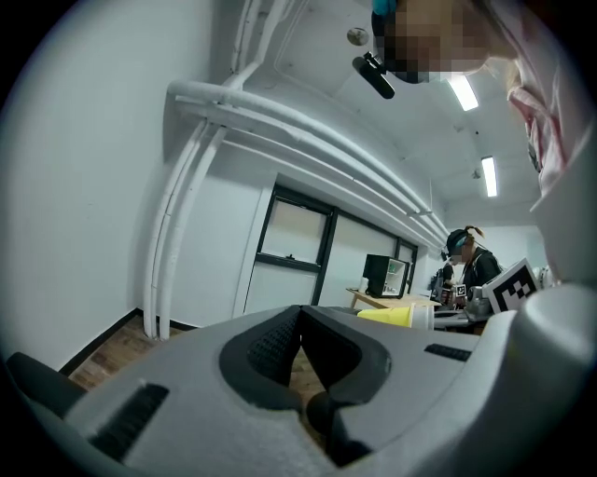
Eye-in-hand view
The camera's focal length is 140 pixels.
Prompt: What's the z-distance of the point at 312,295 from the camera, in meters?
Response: 1.849

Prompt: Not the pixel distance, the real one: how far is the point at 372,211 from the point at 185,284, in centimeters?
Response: 240.3

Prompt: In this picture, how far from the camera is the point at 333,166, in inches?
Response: 52.8

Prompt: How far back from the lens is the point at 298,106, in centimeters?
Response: 139.2

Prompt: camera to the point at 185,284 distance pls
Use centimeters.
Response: 105.6

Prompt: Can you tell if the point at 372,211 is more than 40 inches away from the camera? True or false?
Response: True

